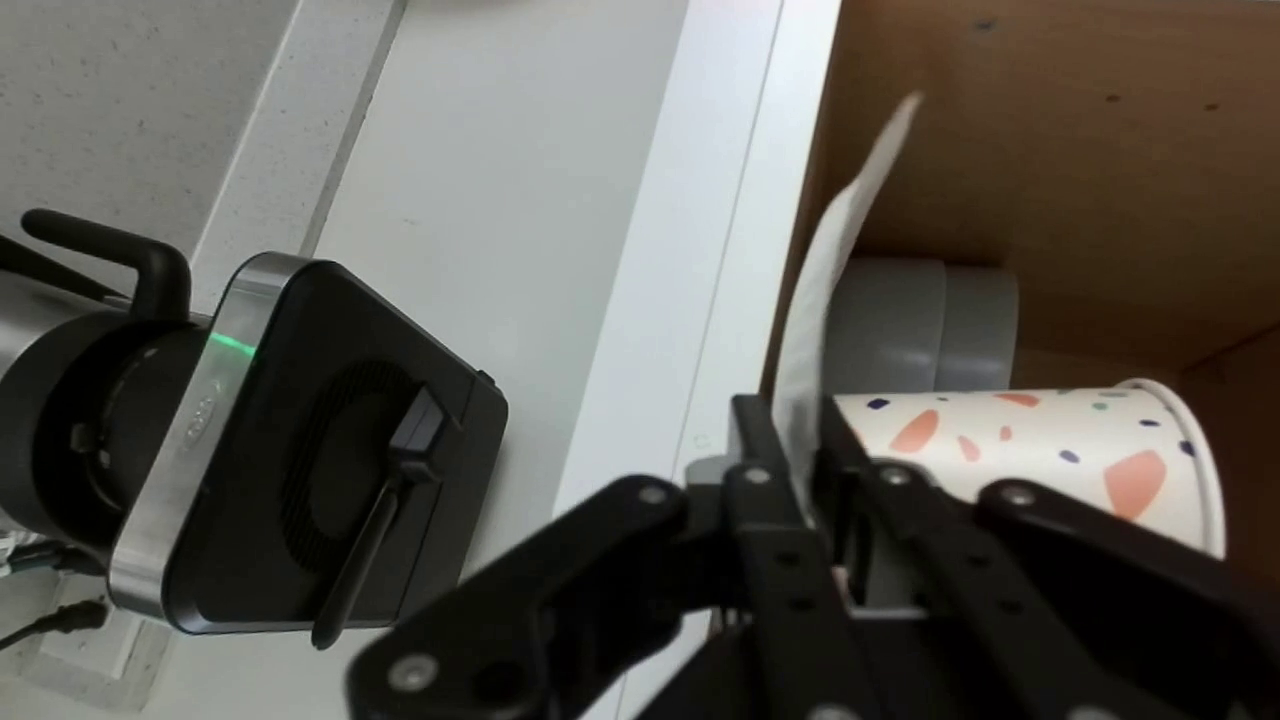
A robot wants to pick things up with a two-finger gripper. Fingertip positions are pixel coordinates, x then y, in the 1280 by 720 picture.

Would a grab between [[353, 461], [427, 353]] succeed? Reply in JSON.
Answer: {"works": false, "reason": "misses"}

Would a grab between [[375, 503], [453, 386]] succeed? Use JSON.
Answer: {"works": true}

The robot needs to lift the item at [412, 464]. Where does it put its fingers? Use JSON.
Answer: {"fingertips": [[374, 490], [456, 401]]}

